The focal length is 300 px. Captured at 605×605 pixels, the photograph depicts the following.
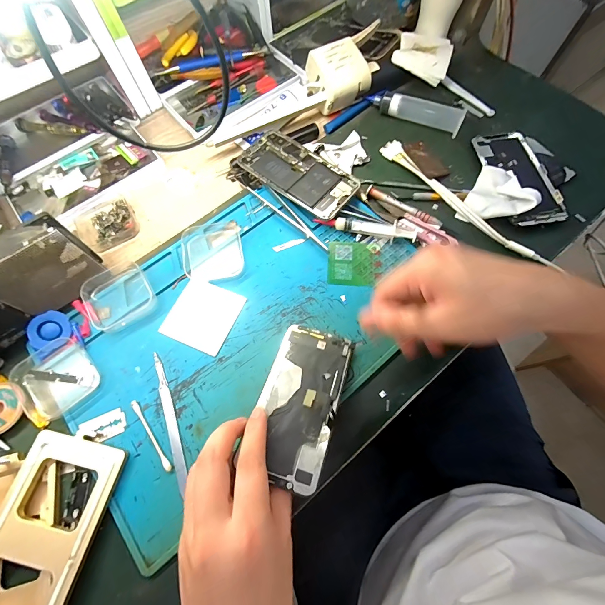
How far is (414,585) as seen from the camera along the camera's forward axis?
28.3 centimetres

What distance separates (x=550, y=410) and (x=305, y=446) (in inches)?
41.47

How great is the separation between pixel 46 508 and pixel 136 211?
308mm

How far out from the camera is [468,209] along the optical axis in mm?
340

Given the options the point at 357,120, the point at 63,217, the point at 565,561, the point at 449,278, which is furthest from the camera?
the point at 357,120

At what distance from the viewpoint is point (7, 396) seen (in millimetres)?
283

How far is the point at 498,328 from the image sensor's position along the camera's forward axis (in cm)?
19.9

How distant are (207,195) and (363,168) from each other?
0.660 ft

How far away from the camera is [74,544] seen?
237 mm

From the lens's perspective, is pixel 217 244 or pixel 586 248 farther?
pixel 586 248

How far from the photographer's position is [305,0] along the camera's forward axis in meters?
0.532

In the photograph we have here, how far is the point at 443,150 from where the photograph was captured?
1.292 ft

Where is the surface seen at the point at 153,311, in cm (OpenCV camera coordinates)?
(-15.7, 1.0, 31.8)

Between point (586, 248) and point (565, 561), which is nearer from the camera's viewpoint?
point (565, 561)

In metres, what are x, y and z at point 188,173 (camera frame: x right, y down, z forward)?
(-0.149, -0.168, 0.394)

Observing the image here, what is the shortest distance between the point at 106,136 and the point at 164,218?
15.5 centimetres

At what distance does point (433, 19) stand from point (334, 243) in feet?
1.177

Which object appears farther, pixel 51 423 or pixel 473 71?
pixel 473 71

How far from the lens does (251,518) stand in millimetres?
180

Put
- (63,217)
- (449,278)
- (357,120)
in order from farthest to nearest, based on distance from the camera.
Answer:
(357,120) > (63,217) > (449,278)

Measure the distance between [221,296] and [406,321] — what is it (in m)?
0.194

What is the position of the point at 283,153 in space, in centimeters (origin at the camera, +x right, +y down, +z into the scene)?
(-2.3, -18.3, 37.0)

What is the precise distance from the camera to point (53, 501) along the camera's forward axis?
0.259 metres
